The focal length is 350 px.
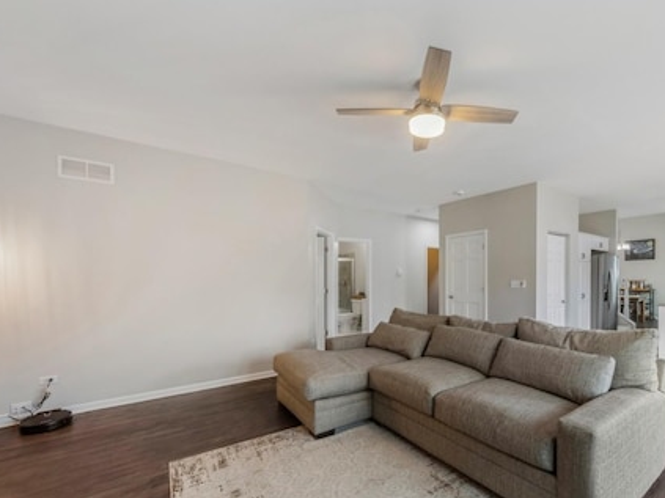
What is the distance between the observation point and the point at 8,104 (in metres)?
3.43

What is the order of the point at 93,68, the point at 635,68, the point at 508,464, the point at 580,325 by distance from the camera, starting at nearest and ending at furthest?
the point at 508,464 < the point at 635,68 < the point at 93,68 < the point at 580,325

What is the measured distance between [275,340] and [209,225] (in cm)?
157

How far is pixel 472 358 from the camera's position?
2.68 metres

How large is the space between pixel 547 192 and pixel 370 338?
322 cm

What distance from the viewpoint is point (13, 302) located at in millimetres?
3556

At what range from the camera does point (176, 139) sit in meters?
3.84

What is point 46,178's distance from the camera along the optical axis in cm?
374

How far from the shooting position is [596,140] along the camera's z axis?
3.05m

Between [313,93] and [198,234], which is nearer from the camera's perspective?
[313,93]

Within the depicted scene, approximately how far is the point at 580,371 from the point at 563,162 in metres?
2.70

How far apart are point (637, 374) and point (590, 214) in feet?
18.3

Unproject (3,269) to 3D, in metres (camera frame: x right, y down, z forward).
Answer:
(-2.69, 0.22, 3.55)

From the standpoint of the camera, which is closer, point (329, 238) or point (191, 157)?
point (191, 157)

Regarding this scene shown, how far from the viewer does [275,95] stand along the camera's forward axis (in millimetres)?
2767

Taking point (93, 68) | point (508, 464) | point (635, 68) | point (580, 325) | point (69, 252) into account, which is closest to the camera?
point (508, 464)

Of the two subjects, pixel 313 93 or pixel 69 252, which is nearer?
pixel 313 93

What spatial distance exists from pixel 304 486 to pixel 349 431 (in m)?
0.78

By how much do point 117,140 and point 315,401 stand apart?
318cm

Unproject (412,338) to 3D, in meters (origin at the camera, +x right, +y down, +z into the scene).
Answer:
(0.81, 0.89, 3.27)

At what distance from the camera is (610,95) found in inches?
90.8

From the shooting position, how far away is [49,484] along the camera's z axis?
2.42 m

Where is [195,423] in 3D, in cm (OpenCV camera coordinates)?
(-114, 155, 320)
